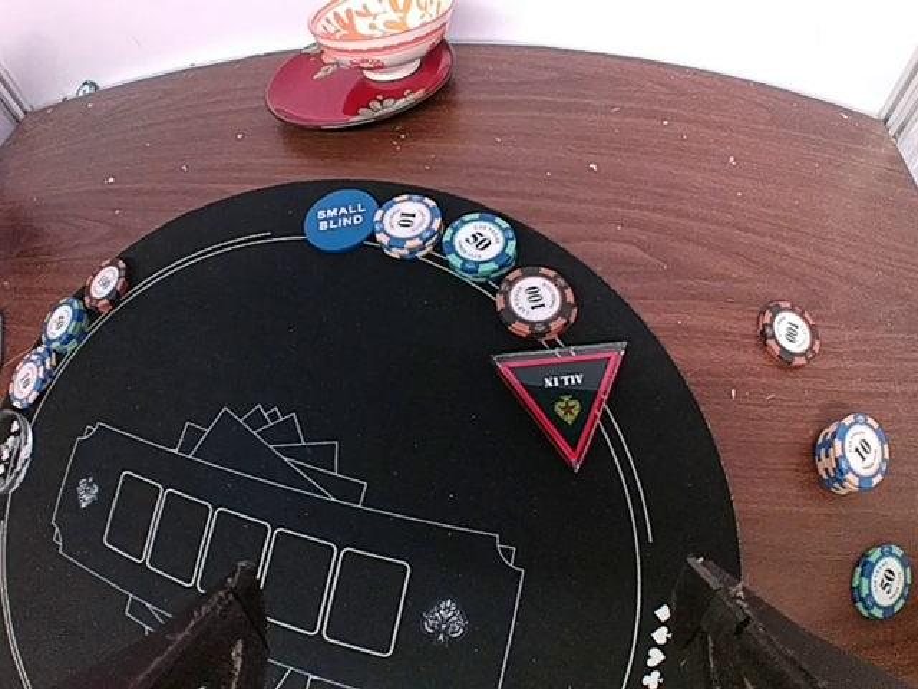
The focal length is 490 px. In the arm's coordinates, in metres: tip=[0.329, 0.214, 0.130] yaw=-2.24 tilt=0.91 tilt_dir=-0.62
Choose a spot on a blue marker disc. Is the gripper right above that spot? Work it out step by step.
Blue marker disc: at (339, 221)
Where the gripper would land: (492, 590)
Offset right in the picture ≈ -0.087 m
Offset up in the picture ≈ 0.205 m
Picture right, in the arm's axes = (cos(yaw), sin(yaw)) = (cos(-2.24), sin(-2.24)) = (-0.620, -0.784)
Picture up, in the arm's axes = (-sin(yaw), cos(yaw)) = (0.784, -0.620)
Move = offset right × picture right + offset up × picture up = -0.087 × (-0.620, -0.784) + 0.205 × (0.784, -0.620) = (0.215, -0.059) m
Goal = tip + move = (0.329, 0.214) + (0.215, -0.059) = (0.544, 0.155) m
Distance to move = √(0.215² + (-0.059)²) = 0.223 m
Lined up (within 0.02 m)? 0.223 ≥ 0.02, so no
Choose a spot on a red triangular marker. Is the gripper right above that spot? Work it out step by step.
Red triangular marker: at (562, 386)
Where the gripper would land: (492, 590)
Offset right in the picture ≈ 0.037 m
Offset up in the picture ≈ 0.094 m
Picture right, in the arm's axes = (cos(yaw), sin(yaw)) = (cos(-2.24), sin(-2.24)) = (-0.620, -0.784)
Picture up, in the arm's axes = (-sin(yaw), cos(yaw)) = (0.784, -0.620)
Move = offset right × picture right + offset up × picture up = 0.037 × (-0.620, -0.784) + 0.094 × (0.784, -0.620) = (0.051, -0.087) m
Goal = tip + move = (0.329, 0.214) + (0.051, -0.087) = (0.380, 0.127) m
Distance to move = √(0.051² + (-0.087)²) = 0.101 m
Lined up (within 0.02 m)? 0.101 ≥ 0.02, so no
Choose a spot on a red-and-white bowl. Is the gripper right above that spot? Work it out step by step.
Red-and-white bowl: at (390, 49)
Where the gripper would land: (492, 590)
Offset right in the picture ≈ -0.057 m
Offset up in the picture ≈ 0.326 m
Picture right, in the arm's axes = (cos(yaw), sin(yaw)) = (cos(-2.24), sin(-2.24)) = (-0.620, -0.784)
Picture up, in the arm's axes = (-sin(yaw), cos(yaw)) = (0.784, -0.620)
Move = offset right × picture right + offset up × picture up = -0.057 × (-0.620, -0.784) + 0.326 × (0.784, -0.620) = (0.291, -0.157) m
Goal = tip + move = (0.329, 0.214) + (0.291, -0.157) = (0.620, 0.057) m
Distance to move = √(0.291² + (-0.157)²) = 0.331 m
Lined up (within 0.02 m)? 0.331 ≥ 0.02, so no
